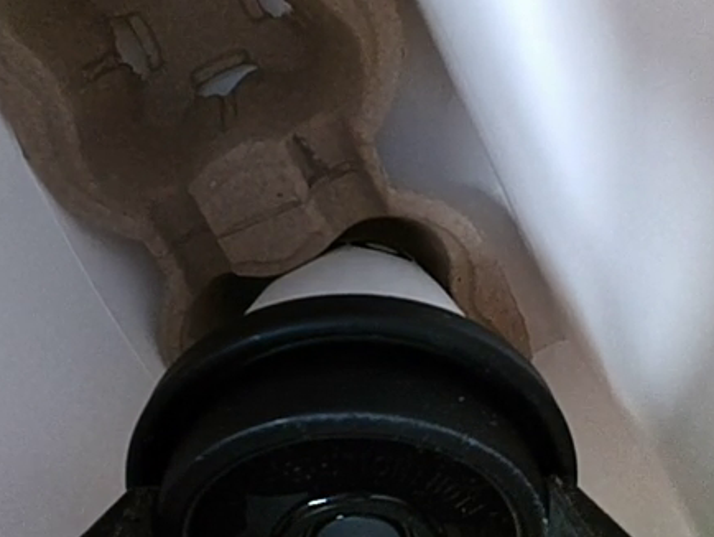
- What is the distance between the camera and pixel (198,440)?
- 0.077 m
- How far does pixel (512,401) lie from the point of view of this shot?
- 0.089 m
- What's the depth to pixel (305,338)?
- 0.086 m
- Looking at this photo, what's the depth of pixel (477,490)?
- 0.078 m
- distance from camera to pixel (514,490)?
- 0.076 m
- i need the depth for pixel (451,424)
- 0.076 m
- If I drew a straight line from pixel (305,338) to pixel (477,490), how long would it be?
- 0.035 m
